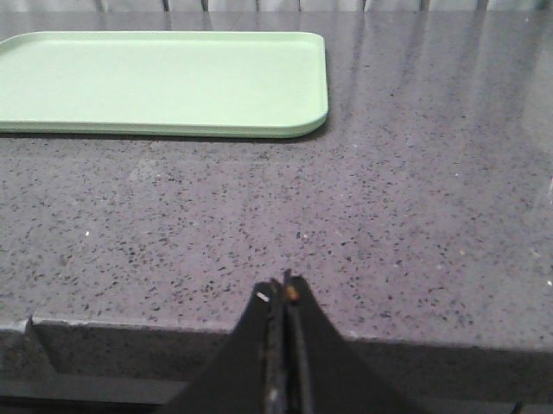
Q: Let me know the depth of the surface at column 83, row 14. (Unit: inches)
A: 27.5 inches
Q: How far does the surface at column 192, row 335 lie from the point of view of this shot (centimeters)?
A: 17.5 centimeters
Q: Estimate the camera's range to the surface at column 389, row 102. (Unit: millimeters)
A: 366 millimeters
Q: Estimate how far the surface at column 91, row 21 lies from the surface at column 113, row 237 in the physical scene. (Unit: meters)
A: 0.553 meters
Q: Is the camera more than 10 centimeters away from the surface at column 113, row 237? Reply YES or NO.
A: YES
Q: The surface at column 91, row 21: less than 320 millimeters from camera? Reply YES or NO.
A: NO
